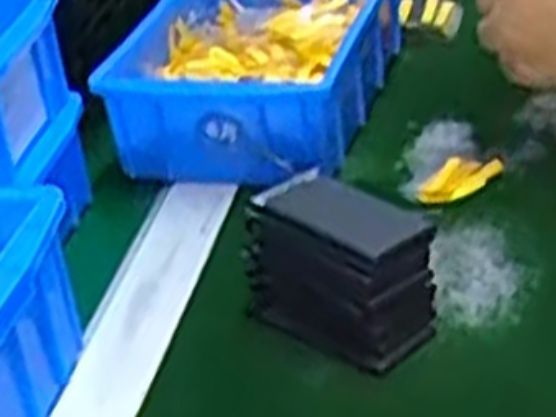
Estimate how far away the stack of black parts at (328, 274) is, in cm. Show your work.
Opposite edges: (340, 180), (340, 360)
Actual size ≈ 8.0 cm
Apparent size = 360 - 180 = 180 px
Focal length ≈ 1260 px
Depth = focal length × actual size / apparent size = 1260 × 8.0 / 180 = 56.0 cm
